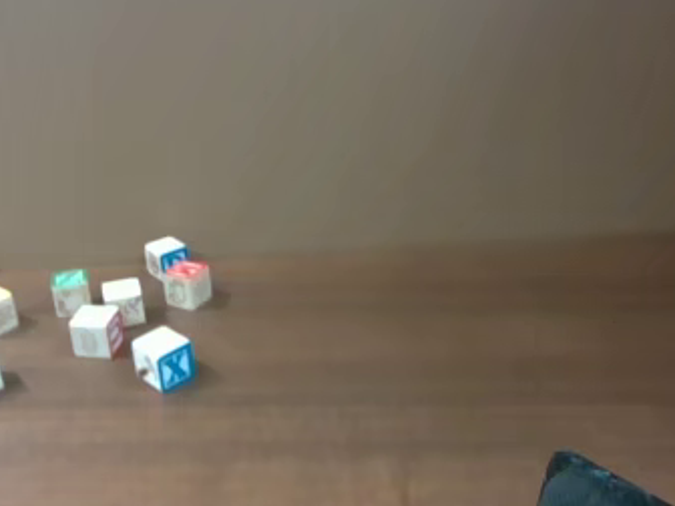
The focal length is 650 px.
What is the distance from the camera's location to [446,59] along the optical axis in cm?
59.1

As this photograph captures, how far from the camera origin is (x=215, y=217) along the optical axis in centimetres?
62.5

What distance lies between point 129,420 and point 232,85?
311mm

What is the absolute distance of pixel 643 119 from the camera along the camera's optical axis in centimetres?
63.6

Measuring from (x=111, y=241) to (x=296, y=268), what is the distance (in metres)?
0.18

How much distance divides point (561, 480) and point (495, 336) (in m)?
0.42

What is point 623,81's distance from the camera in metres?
0.62

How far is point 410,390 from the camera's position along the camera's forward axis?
44.8cm

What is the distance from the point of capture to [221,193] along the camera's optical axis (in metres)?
0.62

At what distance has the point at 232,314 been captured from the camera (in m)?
0.54

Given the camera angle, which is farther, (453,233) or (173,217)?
(453,233)

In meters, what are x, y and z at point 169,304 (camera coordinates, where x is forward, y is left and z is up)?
(0.553, 0.146, -0.045)

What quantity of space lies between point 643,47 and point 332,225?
0.31 metres

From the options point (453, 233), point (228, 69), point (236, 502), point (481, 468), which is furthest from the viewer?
point (453, 233)

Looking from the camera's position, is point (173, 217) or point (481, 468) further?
point (173, 217)

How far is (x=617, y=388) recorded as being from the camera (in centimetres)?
45.4

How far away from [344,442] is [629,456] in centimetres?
15.7

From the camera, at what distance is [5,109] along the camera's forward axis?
55.7 cm

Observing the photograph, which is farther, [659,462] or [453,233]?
[453,233]

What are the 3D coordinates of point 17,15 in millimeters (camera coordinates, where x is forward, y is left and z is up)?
(526, 278, 209)

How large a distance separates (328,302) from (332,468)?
0.20 m

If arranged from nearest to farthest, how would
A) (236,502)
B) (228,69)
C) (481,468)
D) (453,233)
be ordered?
(236,502), (481,468), (228,69), (453,233)

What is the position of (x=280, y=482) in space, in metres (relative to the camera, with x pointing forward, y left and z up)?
(0.366, 0.033, -0.129)
